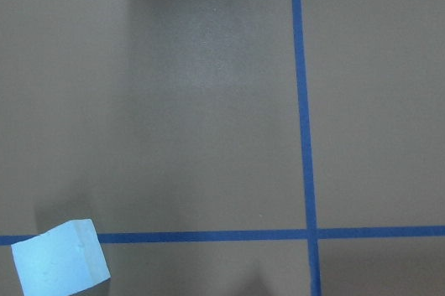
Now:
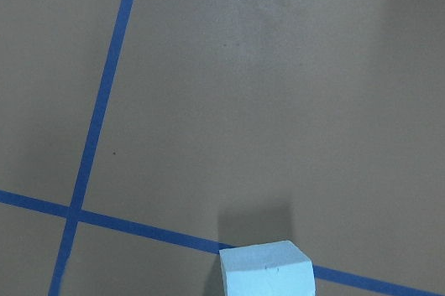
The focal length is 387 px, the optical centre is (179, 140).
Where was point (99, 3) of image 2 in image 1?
out of view
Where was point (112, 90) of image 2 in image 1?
out of view
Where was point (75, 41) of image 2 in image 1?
out of view
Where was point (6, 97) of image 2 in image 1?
out of view
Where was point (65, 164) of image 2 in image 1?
out of view
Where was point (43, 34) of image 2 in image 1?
out of view
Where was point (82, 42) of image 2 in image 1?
out of view
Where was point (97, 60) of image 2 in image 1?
out of view
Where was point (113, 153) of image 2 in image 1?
out of view
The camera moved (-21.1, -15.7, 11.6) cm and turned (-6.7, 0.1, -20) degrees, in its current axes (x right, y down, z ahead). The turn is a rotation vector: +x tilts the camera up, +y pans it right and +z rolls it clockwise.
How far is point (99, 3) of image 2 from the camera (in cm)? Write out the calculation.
Same point in image 1: out of view, so can't triangulate
Depth by eye ≈ 28.1 cm
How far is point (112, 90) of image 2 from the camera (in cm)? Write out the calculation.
Same point in image 1: out of view, so can't triangulate
Depth by eye ≈ 27.8 cm
